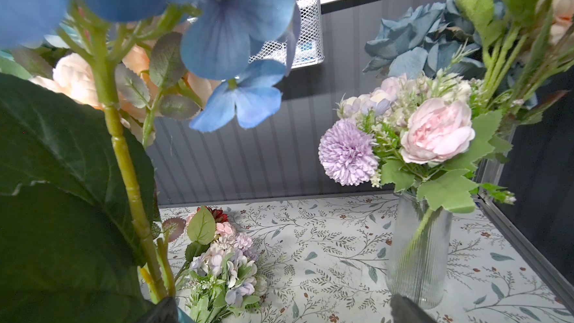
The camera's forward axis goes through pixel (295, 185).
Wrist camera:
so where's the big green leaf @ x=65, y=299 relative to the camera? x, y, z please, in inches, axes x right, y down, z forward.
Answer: (-3.4, 1.7, 3.3)
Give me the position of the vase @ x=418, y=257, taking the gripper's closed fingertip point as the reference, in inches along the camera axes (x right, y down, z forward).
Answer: (7.6, 2.0, 8.8)
